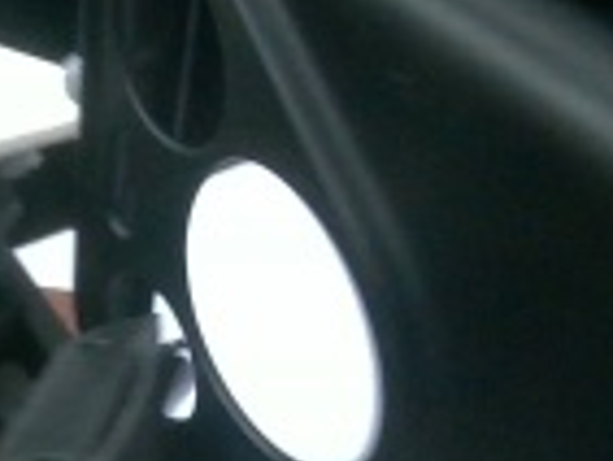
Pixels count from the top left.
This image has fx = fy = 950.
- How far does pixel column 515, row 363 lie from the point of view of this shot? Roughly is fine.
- 77 millimetres
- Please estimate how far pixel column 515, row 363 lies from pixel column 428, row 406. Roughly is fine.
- 10 millimetres
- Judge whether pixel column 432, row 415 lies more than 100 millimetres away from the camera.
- no
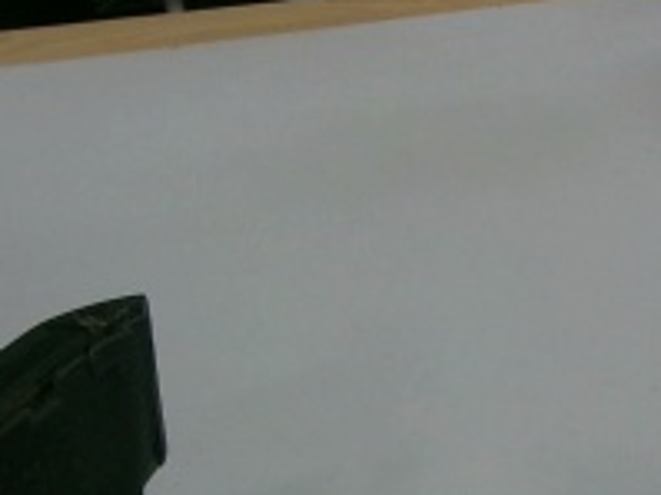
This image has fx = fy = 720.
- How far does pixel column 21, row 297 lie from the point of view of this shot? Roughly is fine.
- 254 millimetres
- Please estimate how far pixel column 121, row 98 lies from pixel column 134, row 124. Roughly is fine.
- 28 millimetres
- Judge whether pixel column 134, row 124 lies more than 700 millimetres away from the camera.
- no
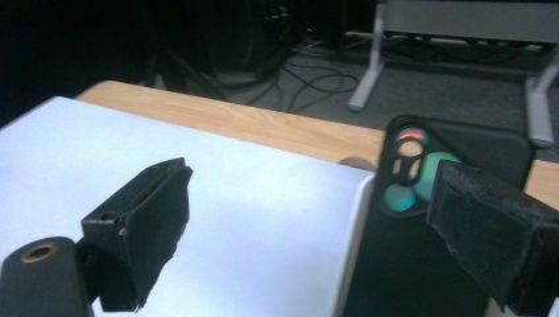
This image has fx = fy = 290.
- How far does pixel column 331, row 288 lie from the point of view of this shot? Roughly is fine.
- 240 millimetres
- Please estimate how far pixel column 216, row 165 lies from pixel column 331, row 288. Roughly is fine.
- 197 millimetres
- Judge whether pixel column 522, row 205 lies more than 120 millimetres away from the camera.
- no
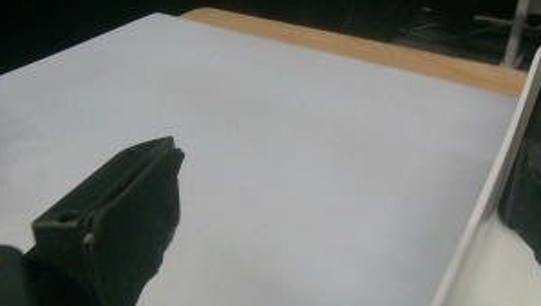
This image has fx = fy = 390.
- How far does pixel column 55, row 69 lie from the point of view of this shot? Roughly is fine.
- 524 millimetres
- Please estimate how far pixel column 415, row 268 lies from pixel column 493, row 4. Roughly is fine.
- 1861 millimetres
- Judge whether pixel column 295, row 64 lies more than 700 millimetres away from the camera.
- no
